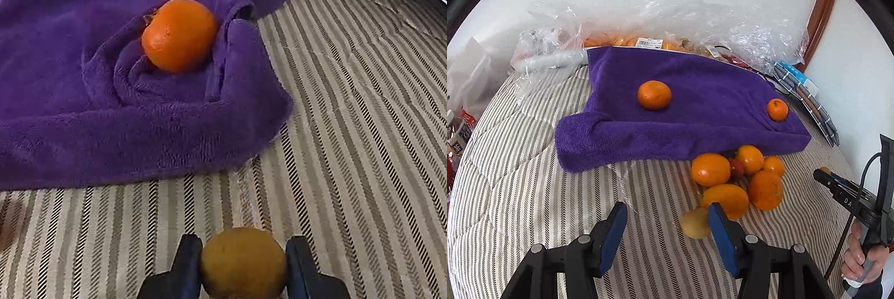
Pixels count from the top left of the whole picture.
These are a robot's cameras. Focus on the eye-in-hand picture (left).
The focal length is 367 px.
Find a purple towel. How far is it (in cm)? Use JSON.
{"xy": [47, 106], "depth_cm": 19.2}
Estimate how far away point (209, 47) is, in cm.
19.3
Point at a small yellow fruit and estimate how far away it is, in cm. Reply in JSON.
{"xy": [244, 268], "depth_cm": 9.9}
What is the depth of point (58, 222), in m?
0.149
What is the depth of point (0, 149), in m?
0.140
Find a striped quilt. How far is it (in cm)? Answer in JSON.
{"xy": [415, 196], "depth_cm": 15.5}
